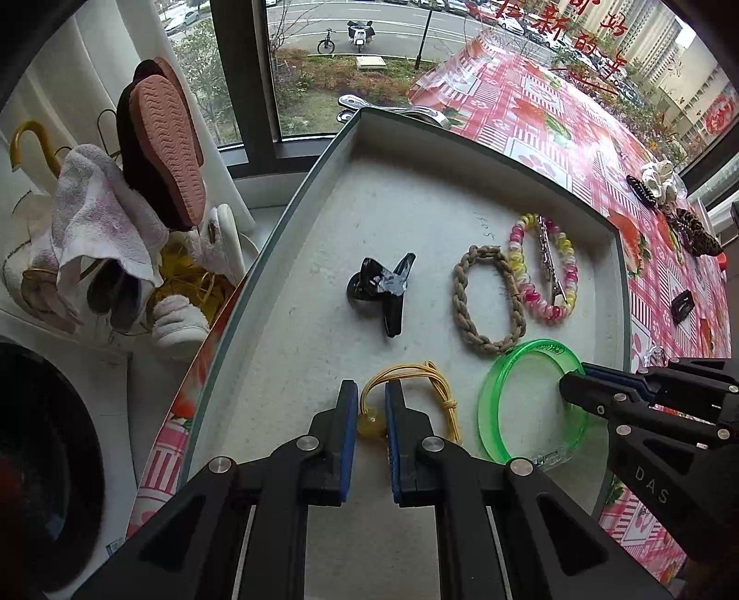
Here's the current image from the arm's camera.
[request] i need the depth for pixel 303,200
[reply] About 13.0 cm
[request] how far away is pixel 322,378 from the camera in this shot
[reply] About 13.3 cm
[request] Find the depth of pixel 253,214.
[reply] About 78.7 cm
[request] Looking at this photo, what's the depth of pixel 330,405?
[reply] About 12.9 cm
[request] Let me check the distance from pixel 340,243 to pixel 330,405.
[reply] About 8.6 cm
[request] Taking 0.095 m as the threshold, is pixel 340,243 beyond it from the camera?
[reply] Yes
